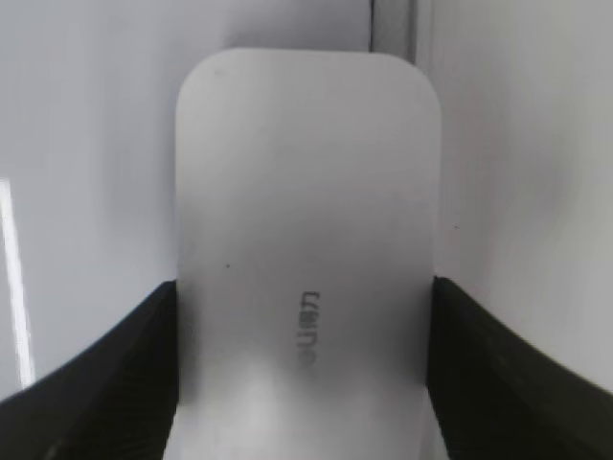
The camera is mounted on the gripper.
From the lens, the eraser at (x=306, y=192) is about 4.1 in away.
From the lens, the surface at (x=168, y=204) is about 6.4 in away.
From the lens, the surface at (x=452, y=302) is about 4.0 in away.
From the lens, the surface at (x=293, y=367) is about 4.2 in away.
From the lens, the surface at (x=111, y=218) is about 6.5 in away.
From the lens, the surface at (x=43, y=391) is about 2.8 in away.
